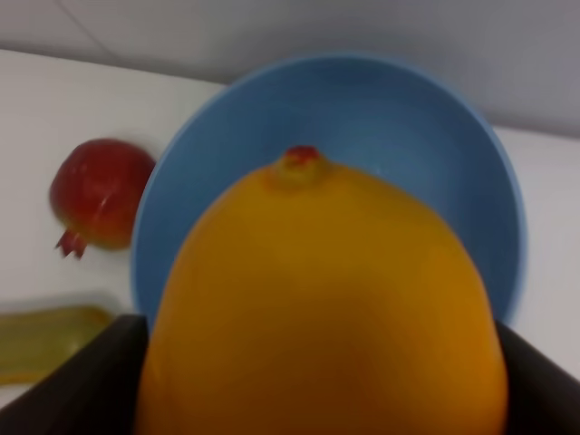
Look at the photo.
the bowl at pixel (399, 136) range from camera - 355mm.
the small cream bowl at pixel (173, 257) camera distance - Not in view.
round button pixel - Not in frame.
